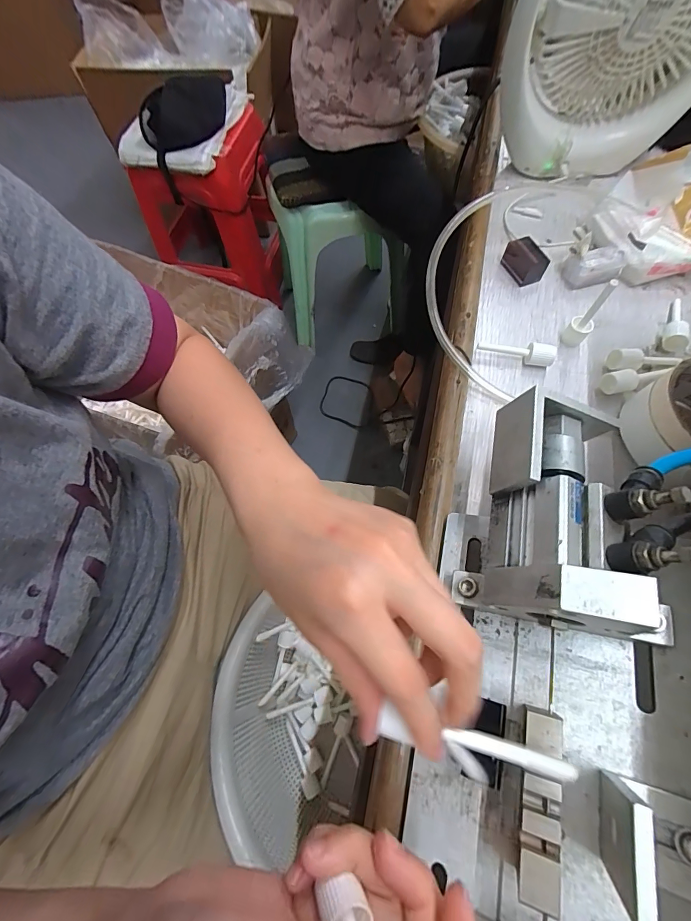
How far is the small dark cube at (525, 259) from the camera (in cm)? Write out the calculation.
Edge pixels: (509, 241), (540, 280)
Physical span ≈ 4.9 cm
Span in pixels = √((540 - 509)² + (280 - 241)²) = 50 px
Focal length ≈ 390 px
Depth = focal length × physical span / span in pixels = 390 × 4.9 / 50 = 38.2 cm
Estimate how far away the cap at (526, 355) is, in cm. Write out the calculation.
Edge pixels: (476, 348), (556, 358)
Physical span ≈ 7.2 cm
Span in pixels = √((556 - 476)² + (358 - 348)²) = 81 px
Depth = focal length × physical span / span in pixels = 390 × 7.2 / 81 = 34.7 cm
